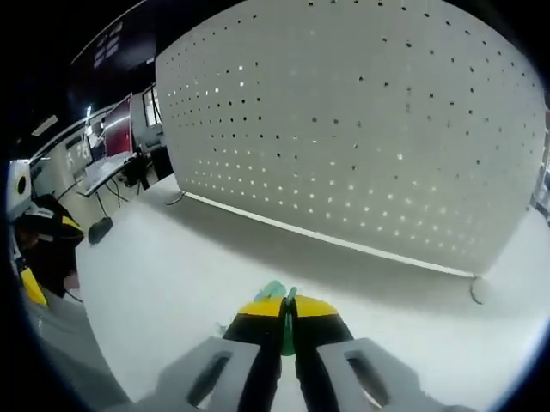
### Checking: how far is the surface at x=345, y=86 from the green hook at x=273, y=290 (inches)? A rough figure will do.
10

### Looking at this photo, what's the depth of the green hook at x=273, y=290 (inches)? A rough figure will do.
8

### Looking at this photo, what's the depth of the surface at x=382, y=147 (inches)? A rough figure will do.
7

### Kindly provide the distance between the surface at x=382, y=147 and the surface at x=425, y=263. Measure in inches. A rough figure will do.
8

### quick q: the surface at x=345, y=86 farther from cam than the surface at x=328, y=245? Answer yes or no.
no

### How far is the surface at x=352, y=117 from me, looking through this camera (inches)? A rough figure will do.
7

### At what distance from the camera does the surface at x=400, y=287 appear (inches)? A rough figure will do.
8

